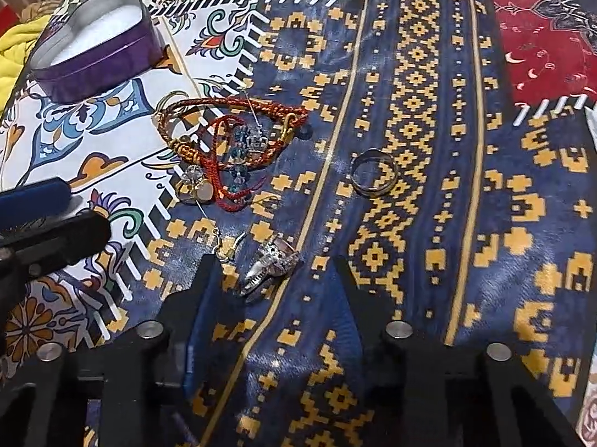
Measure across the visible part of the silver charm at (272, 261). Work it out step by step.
Real size ~ 2.8 cm
Opposite edges: (239, 288), (292, 246)
Size in the image = sqrt((292 - 239)**2 + (288 - 246)**2) = 68 px
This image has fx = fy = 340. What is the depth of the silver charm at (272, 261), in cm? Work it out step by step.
Depth = focal length * real size / size in the image = 340 * 2.8 / 68 = 14.0 cm
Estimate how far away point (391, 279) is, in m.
0.109
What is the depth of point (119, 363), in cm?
6.4
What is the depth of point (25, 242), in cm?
10.1
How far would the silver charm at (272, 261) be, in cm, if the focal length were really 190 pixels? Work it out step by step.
Depth = focal length * real size / size in the image = 190 * 2.8 / 68 = 7.8 cm
